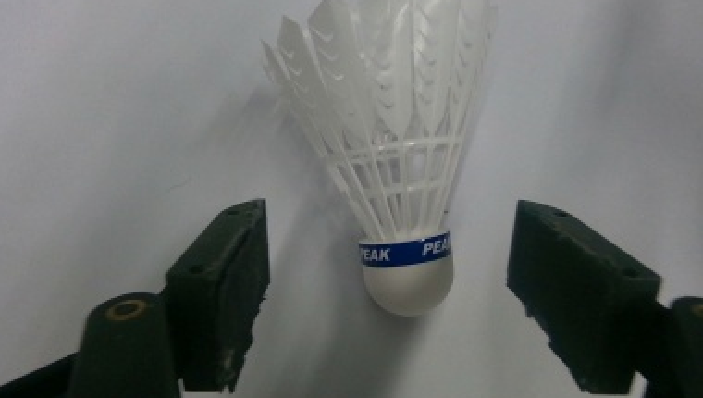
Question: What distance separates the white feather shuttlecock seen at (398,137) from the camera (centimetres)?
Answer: 9.9 centimetres.

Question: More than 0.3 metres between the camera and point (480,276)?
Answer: No.

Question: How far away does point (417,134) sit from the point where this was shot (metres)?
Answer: 0.101 metres.

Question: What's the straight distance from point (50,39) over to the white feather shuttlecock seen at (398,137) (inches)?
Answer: 4.9 inches.

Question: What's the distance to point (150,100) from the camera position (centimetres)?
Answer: 13.3 centimetres.

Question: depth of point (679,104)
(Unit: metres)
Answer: 0.161 metres.

